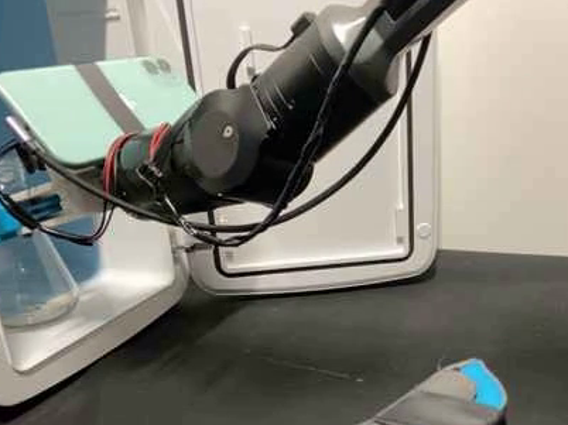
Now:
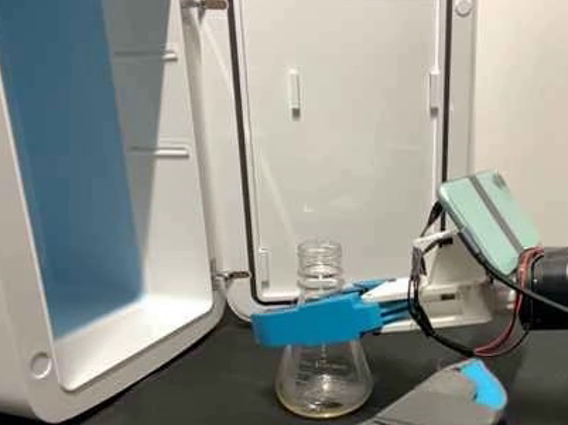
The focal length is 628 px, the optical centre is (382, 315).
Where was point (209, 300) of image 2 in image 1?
[171, 273]
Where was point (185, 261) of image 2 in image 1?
[143, 234]
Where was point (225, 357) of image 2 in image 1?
[189, 332]
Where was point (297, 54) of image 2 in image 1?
[248, 8]
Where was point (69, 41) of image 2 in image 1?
[3, 2]
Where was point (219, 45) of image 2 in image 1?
[164, 1]
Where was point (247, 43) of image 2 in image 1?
out of view
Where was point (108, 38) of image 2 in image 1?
out of view
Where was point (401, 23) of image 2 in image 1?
out of view
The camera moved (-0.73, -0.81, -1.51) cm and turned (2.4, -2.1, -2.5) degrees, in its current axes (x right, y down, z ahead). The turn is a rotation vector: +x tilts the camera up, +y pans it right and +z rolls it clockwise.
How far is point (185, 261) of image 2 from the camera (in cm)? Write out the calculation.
In image 1: (143, 234)
Lens distortion: small
Without the rotation = (143, 234) rotated by (-2.4, 2.1, 2.5) degrees = (173, 252)
Parallax in x = 173 - 185 = -12 px
Pixels from centre = 173 - 382 = -209 px
Depth = (focal length * move right - pixels from centre * move ahead) / parallax = (628 * (-0.73) - (-209) * (-1.51)) / (-12) = (-458.44 - 315.59) / (-12) = -774.03 / (-12) = 64.5 cm
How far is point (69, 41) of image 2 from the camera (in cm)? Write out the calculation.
In image 1: (3, 2)
Lens distortion: too large to triangulate
Estimated depth ~ 59.1 cm
